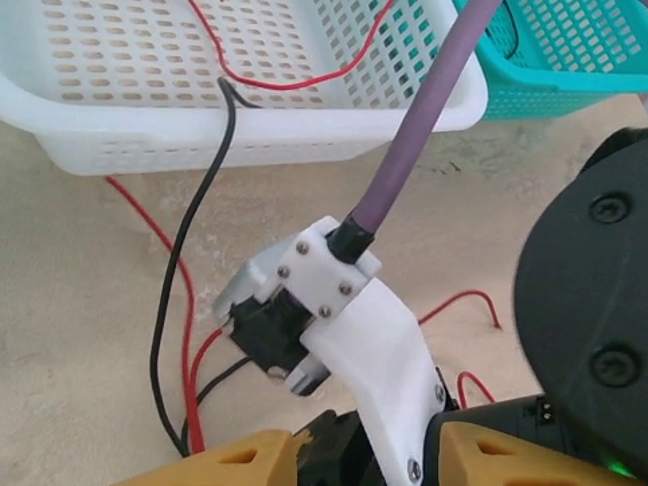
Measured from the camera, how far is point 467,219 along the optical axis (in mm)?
413

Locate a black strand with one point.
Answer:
(178, 246)

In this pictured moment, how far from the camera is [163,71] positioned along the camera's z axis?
337 millimetres

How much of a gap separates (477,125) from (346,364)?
381mm

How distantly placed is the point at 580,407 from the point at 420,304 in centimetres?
29.4

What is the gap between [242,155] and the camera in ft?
1.007

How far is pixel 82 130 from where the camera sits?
194 millimetres

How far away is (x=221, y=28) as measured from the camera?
0.372 m

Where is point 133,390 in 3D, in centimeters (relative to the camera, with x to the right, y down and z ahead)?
(-9.4, 7.3, 26.4)

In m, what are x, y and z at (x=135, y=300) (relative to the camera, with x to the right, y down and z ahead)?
(-0.099, 0.030, 0.282)

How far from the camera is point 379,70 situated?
1.187ft

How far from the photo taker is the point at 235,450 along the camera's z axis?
8.2 centimetres

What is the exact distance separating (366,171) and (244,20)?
0.456 feet

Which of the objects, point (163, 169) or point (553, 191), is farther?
point (553, 191)

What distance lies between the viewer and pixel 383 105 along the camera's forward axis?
1.184 feet

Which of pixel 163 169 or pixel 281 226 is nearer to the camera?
pixel 163 169

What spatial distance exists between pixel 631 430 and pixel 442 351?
29.7cm

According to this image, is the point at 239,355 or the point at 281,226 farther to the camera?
the point at 281,226
